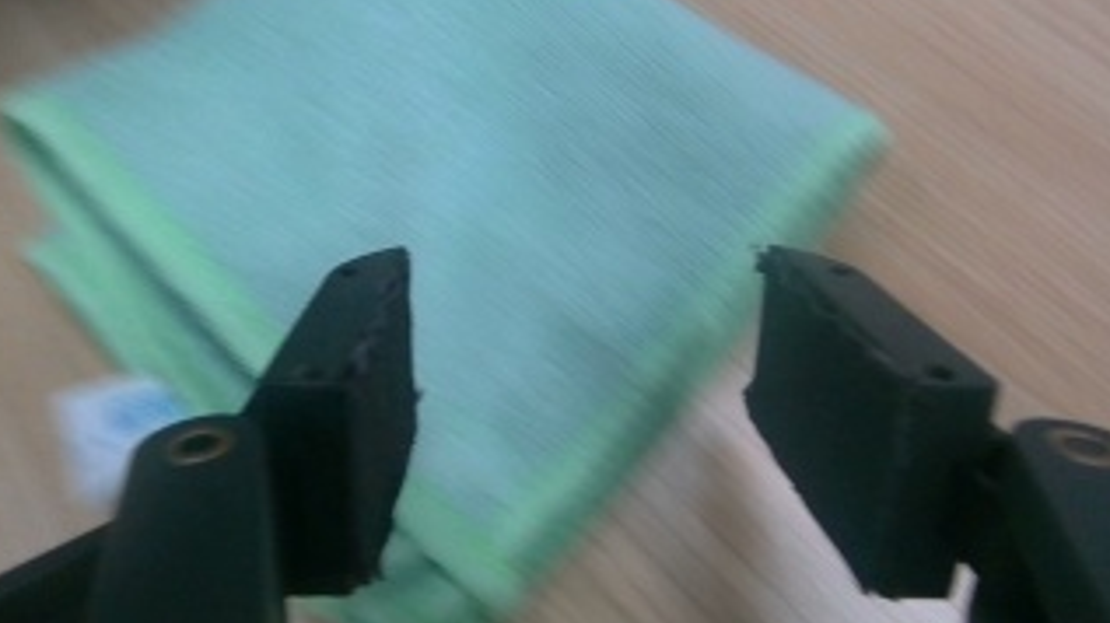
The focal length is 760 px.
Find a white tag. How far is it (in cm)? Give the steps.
Position in the image: (117, 411)
Edges: (67, 471), (142, 379)
Size in pixels = √((142 - 67)² + (471 - 379)²) = 119 px
Real size ≈ 2.2 cm
Depth = focal length · real size / size in pixels = 760 · 2.2 / 119 = 14.1 cm
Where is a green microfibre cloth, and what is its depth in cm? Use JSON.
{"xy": [432, 89], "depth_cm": 16.0}
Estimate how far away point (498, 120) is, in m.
0.155
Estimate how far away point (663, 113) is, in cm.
14.9
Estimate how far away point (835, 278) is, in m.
0.088
